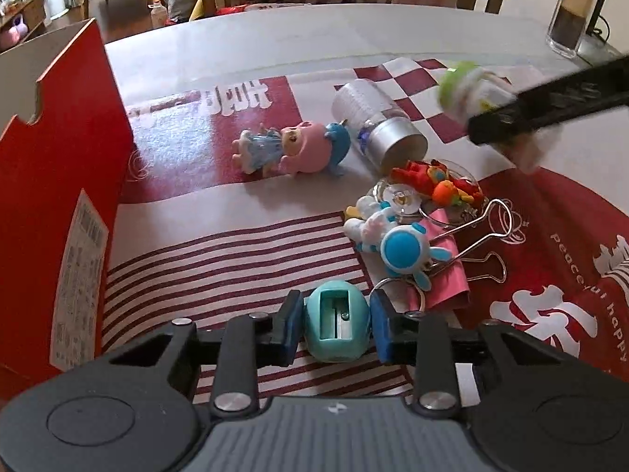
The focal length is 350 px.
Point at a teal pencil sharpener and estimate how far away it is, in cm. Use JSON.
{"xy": [337, 323], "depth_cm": 13.5}
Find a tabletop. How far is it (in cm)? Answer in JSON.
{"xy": [292, 30], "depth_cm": 38.1}
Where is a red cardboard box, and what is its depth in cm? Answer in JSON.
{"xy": [46, 193], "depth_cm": 11.6}
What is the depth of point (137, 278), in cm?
17.2
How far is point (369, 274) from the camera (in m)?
0.185
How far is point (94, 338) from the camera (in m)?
0.138
